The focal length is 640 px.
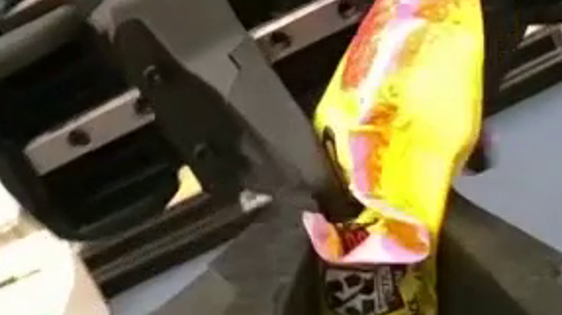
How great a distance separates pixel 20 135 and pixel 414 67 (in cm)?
12.6

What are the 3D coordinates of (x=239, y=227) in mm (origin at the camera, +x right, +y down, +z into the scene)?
(-34, 58, 544)

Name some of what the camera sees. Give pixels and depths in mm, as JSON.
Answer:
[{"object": "packet", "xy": [416, 65], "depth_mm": 88}]

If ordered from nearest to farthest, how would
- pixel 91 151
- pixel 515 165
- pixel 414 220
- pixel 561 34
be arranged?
pixel 414 220 → pixel 91 151 → pixel 515 165 → pixel 561 34

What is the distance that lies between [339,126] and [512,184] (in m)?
0.38

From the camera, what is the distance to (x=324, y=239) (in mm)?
89

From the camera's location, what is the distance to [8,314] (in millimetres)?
528

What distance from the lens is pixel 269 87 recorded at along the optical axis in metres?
0.13

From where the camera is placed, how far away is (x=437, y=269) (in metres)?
0.10

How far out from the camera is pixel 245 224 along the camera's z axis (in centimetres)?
54.4

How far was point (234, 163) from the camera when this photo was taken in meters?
0.17

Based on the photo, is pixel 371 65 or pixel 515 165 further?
pixel 515 165

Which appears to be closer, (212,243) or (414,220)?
(414,220)

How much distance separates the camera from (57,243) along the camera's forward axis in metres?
0.52

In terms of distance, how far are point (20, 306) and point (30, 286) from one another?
17 millimetres

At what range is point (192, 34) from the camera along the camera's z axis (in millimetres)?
145

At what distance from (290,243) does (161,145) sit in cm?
11.5

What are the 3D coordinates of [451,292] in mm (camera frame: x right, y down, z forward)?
(25, 19, 92)
